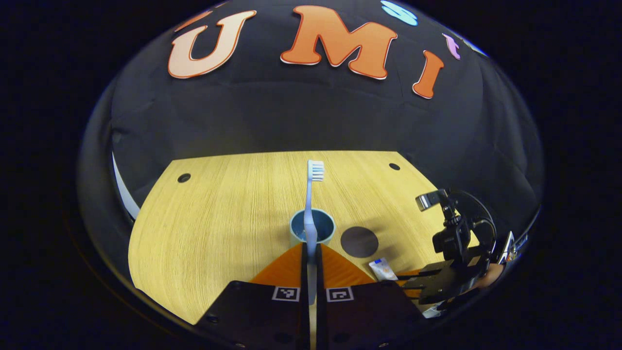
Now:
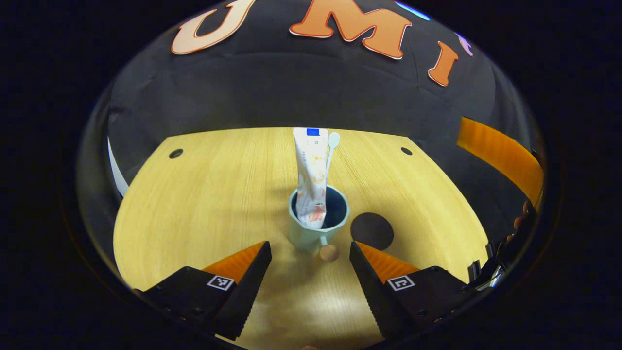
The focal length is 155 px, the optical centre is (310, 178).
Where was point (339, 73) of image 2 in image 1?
[328, 100]
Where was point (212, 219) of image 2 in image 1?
[225, 236]
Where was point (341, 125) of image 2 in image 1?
[333, 147]
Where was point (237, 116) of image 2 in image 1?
[238, 143]
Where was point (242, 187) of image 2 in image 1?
[249, 209]
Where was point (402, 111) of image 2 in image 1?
[389, 128]
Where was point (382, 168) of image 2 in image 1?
[370, 186]
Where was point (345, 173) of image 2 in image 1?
[335, 193]
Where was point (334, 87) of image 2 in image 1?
[324, 113]
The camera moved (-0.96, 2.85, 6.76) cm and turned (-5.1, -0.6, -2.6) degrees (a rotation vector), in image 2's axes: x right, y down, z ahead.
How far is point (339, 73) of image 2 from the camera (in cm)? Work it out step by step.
Same point in image 1: (328, 100)
Lens distortion: too large to triangulate
Estimated depth ≈ 38.2 cm
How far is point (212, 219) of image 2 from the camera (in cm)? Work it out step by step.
Same point in image 1: (225, 236)
Lens distortion: too large to triangulate
Estimated depth ≈ 25.3 cm
